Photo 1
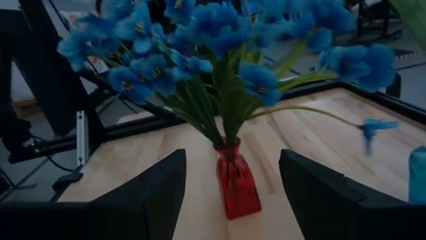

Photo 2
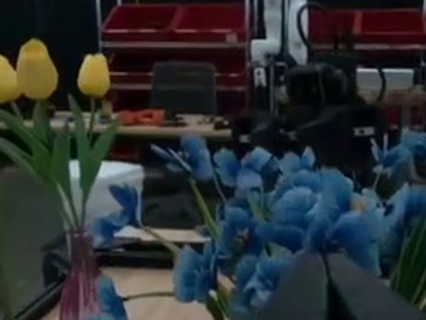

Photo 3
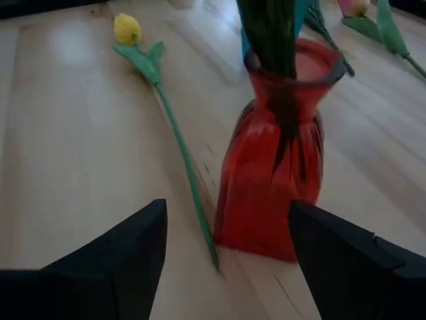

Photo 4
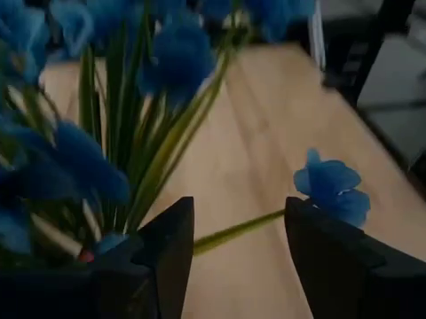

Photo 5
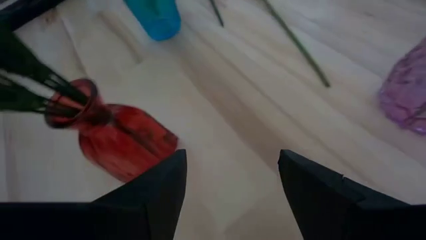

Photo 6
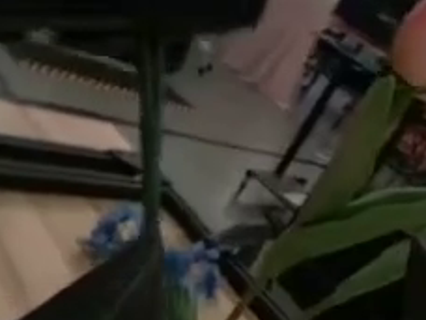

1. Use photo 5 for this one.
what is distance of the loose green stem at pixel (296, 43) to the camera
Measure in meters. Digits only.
0.256
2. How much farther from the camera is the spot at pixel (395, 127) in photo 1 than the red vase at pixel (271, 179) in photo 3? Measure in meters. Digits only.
0.274
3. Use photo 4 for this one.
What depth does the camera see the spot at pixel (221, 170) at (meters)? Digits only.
0.389
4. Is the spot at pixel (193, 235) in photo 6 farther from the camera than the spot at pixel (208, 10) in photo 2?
No
